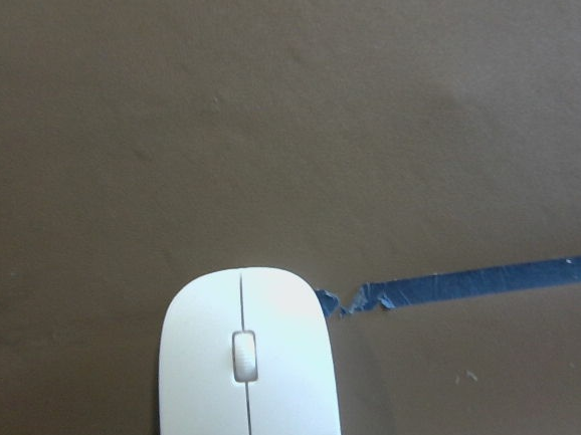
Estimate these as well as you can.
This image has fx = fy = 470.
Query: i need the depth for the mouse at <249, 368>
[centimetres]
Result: Estimated at 14.8 cm.
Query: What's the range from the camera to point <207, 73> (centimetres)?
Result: Around 17.0 cm.
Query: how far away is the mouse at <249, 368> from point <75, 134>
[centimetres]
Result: Around 10.3 cm, point to point.
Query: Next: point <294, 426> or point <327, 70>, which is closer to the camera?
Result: Point <294, 426> is closest.
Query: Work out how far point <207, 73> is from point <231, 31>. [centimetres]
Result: approx 1.8 cm
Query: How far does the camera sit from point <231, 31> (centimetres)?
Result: Its depth is about 17.0 cm.
